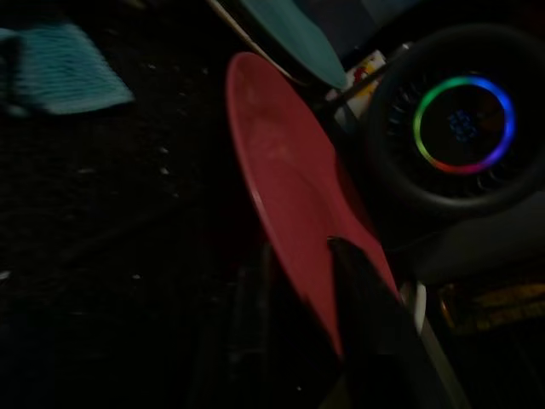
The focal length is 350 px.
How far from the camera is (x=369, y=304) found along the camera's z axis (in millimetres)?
74

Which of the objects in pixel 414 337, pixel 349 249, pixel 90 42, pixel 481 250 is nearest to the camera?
pixel 414 337

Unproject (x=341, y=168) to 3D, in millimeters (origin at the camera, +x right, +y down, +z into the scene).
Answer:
(59, -26, 289)

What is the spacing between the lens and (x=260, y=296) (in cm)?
7.9

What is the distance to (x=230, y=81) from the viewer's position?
0.146 metres

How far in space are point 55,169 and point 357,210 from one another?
0.208 metres

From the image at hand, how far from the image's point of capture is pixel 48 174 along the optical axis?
113 mm

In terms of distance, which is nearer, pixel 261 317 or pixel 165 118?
pixel 261 317

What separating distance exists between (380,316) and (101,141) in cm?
12.0

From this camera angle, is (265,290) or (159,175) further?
(159,175)

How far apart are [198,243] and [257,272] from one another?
2.75 inches

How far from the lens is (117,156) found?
13.9cm

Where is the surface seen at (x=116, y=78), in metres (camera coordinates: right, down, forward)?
(-0.070, -0.054, 0.155)

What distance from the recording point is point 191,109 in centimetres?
19.6

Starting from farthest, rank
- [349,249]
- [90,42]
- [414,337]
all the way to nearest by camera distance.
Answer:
[90,42] > [349,249] > [414,337]

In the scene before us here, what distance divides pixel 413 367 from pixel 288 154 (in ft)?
0.580

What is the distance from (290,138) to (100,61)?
12.8cm

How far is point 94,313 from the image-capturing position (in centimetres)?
10.6

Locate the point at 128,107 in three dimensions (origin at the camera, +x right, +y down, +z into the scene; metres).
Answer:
(-0.065, -0.041, 0.157)

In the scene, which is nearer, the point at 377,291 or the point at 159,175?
the point at 377,291

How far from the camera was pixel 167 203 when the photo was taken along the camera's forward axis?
5.81 inches

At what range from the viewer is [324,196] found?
246 mm

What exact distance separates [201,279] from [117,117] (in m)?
0.078
